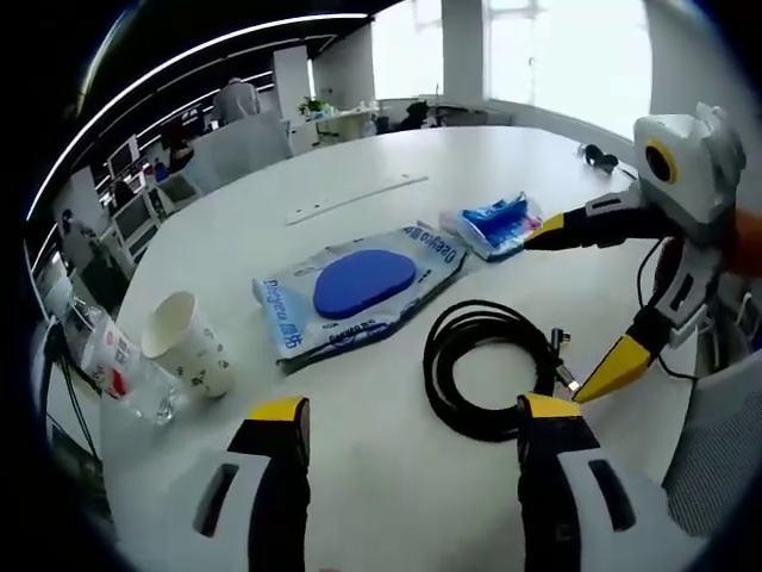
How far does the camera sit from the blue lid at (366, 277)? 25.1 centimetres.
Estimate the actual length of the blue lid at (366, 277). 11.0 centimetres.
